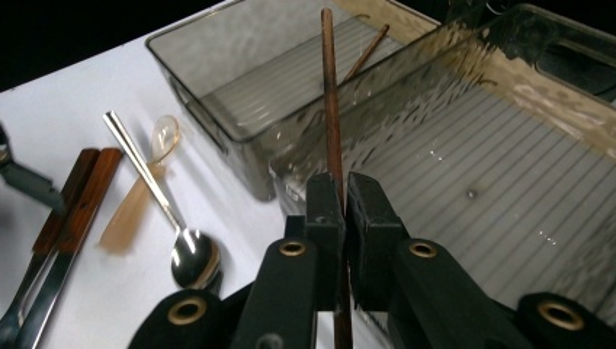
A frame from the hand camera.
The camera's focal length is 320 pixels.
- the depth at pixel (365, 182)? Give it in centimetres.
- Seen from the camera, pixel (365, 182) lies at a depth of 9.4 centimetres.
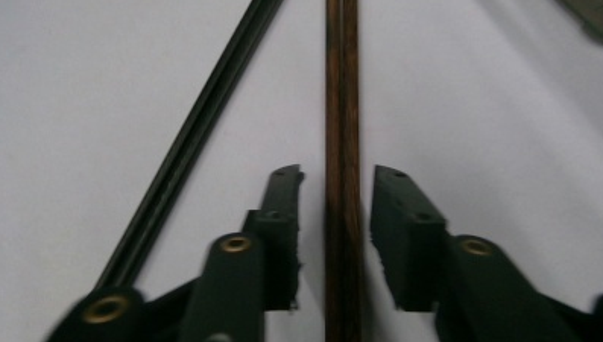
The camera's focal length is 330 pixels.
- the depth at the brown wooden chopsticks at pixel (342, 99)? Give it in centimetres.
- Seen from the camera, the brown wooden chopsticks at pixel (342, 99) lies at a depth of 13.4 centimetres.
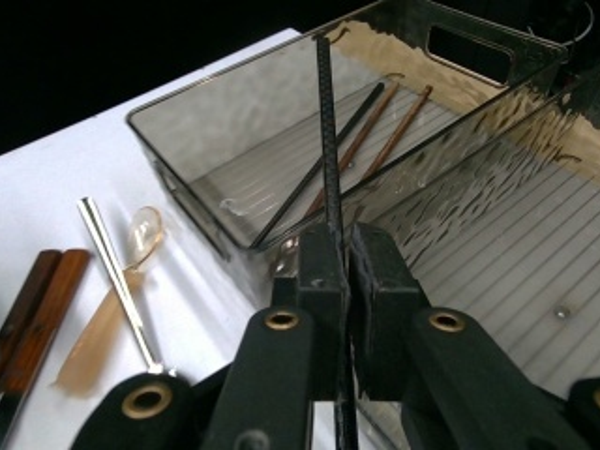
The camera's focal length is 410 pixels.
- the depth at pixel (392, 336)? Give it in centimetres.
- Seen from the camera, pixel (392, 336) lies at a depth of 7.2 centimetres.
